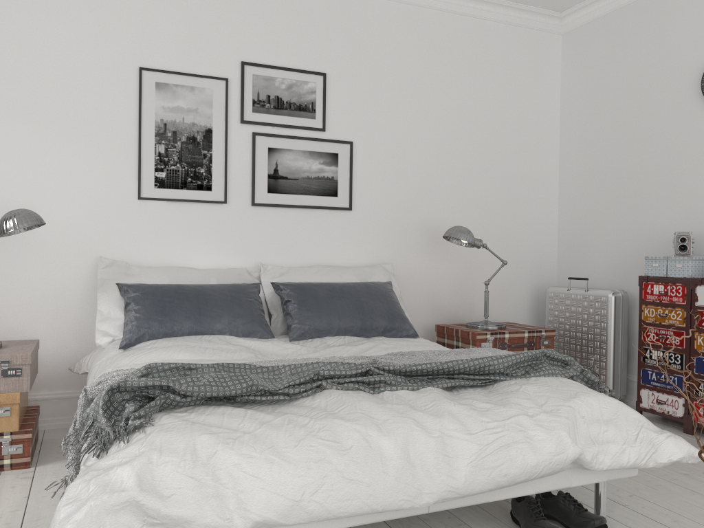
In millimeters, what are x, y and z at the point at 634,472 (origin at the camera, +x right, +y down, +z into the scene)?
(1080, 799, 2334)

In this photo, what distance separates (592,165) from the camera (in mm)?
4724

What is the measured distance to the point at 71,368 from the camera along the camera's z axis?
343 cm

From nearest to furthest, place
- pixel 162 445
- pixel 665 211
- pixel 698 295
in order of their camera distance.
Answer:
pixel 162 445
pixel 698 295
pixel 665 211

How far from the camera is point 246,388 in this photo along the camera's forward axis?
2.12 m

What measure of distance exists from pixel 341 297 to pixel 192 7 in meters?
2.06

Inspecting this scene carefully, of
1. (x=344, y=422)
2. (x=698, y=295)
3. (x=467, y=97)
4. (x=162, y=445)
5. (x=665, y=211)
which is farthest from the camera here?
(x=467, y=97)

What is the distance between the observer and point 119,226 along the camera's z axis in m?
3.72

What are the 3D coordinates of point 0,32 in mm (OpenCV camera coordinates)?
(-1988, -1308, 3446)

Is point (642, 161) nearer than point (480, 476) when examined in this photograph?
No

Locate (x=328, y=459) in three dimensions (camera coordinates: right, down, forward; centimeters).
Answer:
(-7, 57, 179)

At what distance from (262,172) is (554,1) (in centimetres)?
267

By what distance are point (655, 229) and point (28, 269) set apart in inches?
158

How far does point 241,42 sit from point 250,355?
215cm

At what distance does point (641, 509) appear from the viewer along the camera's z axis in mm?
2541

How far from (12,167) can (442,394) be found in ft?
9.13

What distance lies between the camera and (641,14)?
432 centimetres

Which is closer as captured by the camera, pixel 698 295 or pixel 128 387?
pixel 128 387

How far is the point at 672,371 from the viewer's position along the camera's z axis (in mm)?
3747

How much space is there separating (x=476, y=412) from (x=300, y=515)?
28.3 inches

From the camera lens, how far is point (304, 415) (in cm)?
201

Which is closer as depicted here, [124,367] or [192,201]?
[124,367]

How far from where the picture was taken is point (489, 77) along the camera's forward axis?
4.77m
